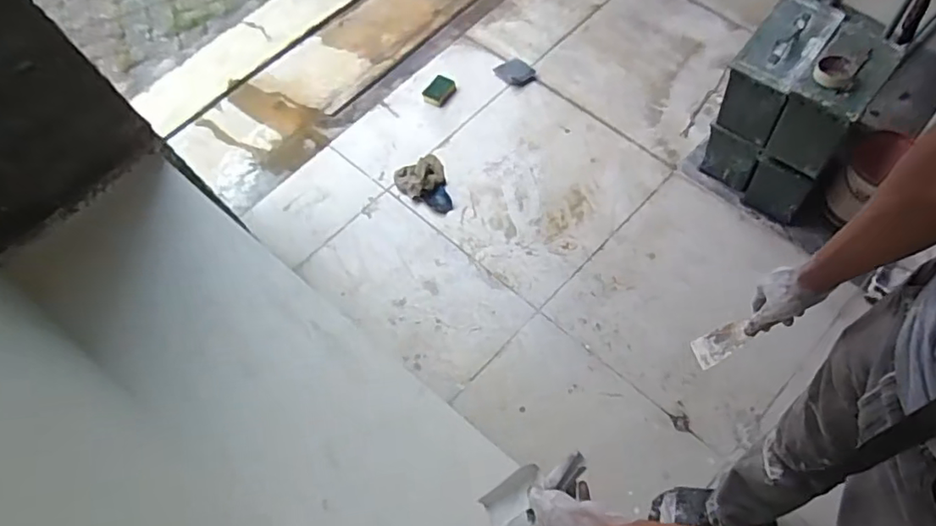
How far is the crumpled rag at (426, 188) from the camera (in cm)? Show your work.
Edges: (419, 159), (445, 214)
Actual size ≈ 17.8 cm
Apparent size = √((445 − 419)² + (214 − 159)²) = 61 px
Focal length ≈ 570 px
Depth = focal length × actual size ÷ apparent size = 570 × 17.8 ÷ 61 = 166.3 cm
